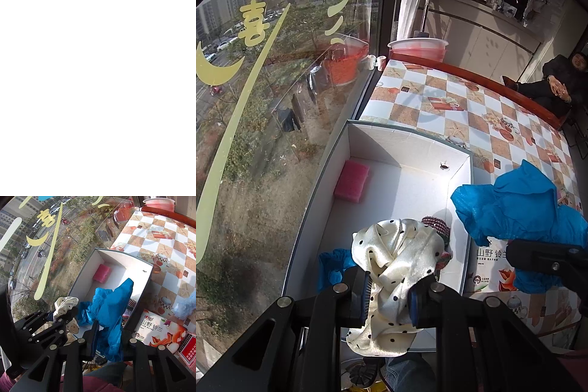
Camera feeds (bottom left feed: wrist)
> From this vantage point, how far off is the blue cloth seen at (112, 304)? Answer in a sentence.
In this image, the depth of the blue cloth seen at (112, 304) is roughly 4.2 inches.
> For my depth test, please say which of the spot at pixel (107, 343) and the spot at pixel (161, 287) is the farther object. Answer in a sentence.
Of the spot at pixel (107, 343) and the spot at pixel (161, 287), the more remote from the camera is the spot at pixel (161, 287).
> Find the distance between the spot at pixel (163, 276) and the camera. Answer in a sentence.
From the viewpoint of this photo, the spot at pixel (163, 276) is 10.4 inches away.
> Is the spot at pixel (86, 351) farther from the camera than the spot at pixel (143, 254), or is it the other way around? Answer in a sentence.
Of the spot at pixel (86, 351) and the spot at pixel (143, 254), the one with the larger depth is the spot at pixel (143, 254).
